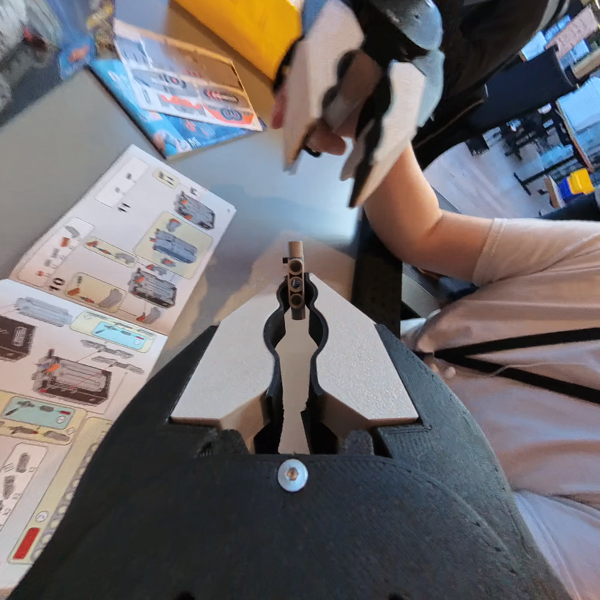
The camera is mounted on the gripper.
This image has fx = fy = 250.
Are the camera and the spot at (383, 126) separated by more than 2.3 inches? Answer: yes
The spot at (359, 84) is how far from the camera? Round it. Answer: 7 inches
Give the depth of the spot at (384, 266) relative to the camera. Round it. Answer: 17 inches
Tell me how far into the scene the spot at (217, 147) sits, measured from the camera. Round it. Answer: 14 inches
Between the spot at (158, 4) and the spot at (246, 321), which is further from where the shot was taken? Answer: the spot at (158, 4)
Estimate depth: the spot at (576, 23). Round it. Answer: 93 inches
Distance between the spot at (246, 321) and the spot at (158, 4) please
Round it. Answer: 21 inches
